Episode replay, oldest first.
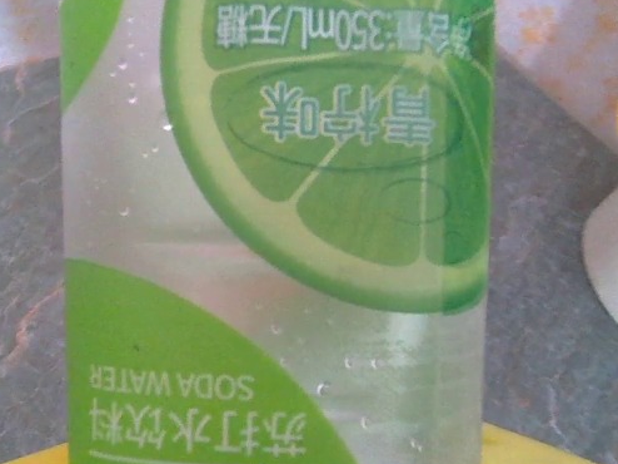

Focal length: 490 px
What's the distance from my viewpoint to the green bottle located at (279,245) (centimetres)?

Approximately 5.1 centimetres.

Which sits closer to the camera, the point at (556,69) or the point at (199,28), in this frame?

The point at (199,28).

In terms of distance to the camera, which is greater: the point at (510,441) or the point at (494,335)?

The point at (494,335).

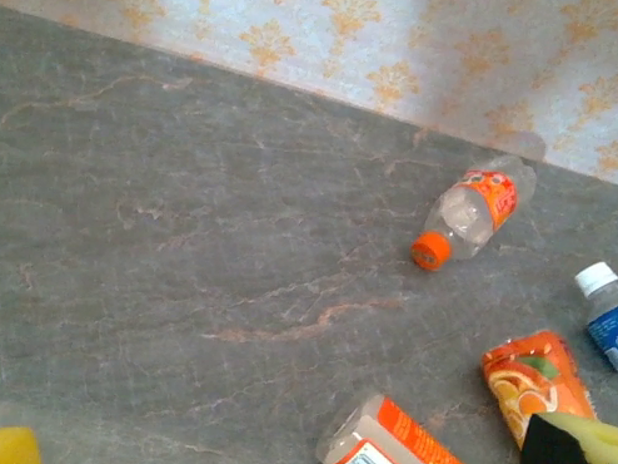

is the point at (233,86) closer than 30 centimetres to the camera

No.

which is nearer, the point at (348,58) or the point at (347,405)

The point at (347,405).

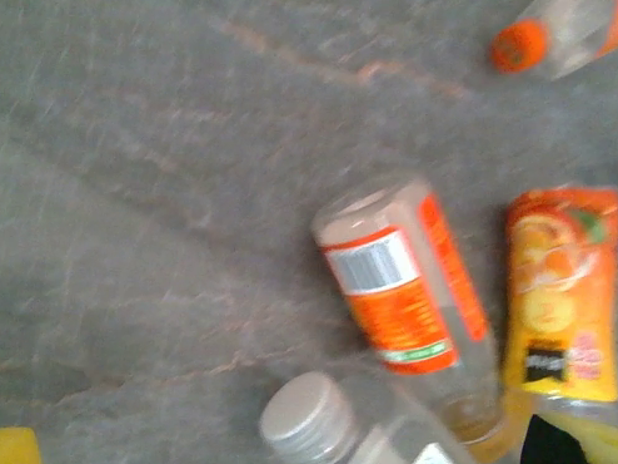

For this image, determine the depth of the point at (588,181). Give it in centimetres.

Approximately 41.0 centimetres.

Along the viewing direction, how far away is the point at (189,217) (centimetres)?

Approximately 22.9 centimetres.

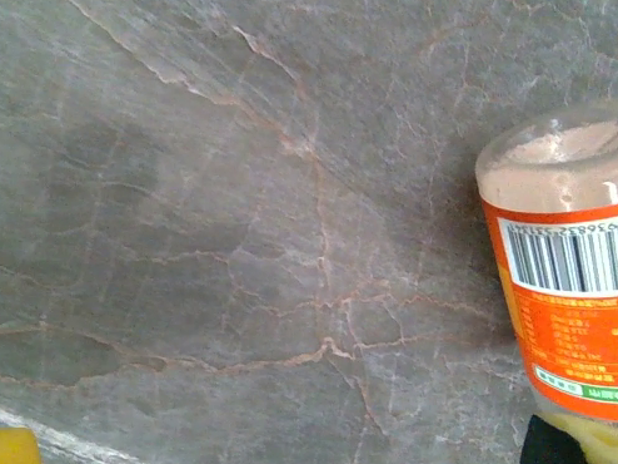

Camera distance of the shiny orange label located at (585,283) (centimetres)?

Approximately 13.8 centimetres.

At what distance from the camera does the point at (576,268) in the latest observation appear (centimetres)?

Approximately 13.7 centimetres.

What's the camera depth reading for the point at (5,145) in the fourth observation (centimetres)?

Approximately 12.3 centimetres.

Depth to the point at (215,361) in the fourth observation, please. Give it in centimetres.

Approximately 15.3 centimetres.

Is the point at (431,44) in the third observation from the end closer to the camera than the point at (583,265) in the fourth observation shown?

No.

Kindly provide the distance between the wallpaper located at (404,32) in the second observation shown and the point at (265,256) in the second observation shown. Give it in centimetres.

Approximately 27.5 centimetres.

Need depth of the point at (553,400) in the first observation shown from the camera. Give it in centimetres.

Approximately 41.5 centimetres.

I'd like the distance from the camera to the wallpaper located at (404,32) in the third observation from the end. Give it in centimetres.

Approximately 51.1 centimetres.

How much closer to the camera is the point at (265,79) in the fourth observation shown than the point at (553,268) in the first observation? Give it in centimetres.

34.9 centimetres.

